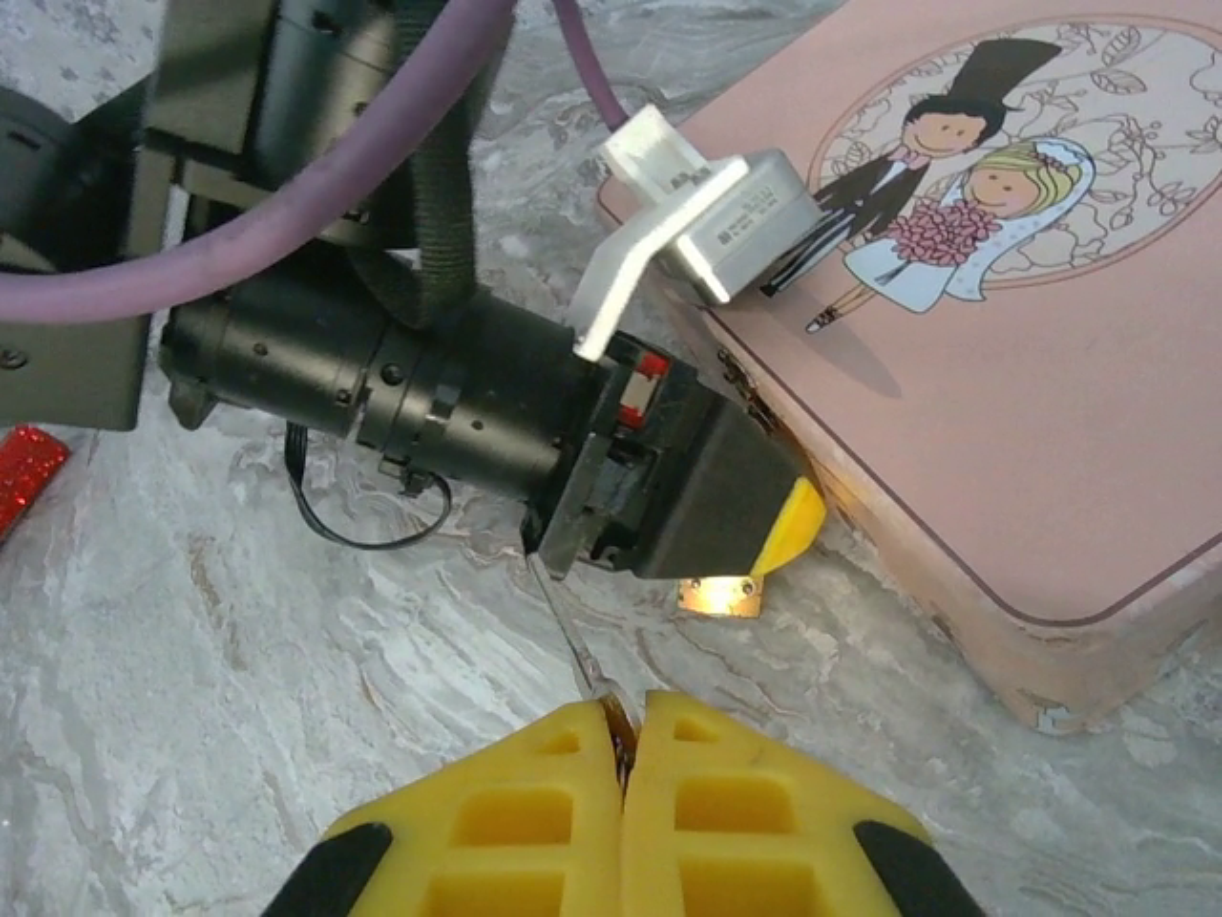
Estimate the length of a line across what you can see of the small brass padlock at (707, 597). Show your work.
Real size ~ 3.0 cm
Edge pixels: (678, 597), (760, 597)
Apparent size = 760 - 678 = 82 px
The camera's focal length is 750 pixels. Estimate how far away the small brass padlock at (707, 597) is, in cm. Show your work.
Depth = focal length * real size / apparent size = 750 * 3.0 / 82 = 27.4 cm
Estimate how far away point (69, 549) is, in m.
0.499
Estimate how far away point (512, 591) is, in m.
0.322
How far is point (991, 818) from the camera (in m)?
0.208
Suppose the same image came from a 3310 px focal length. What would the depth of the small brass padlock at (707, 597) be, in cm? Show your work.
Depth = focal length * real size / apparent size = 3310 * 3.0 / 82 = 121.1 cm
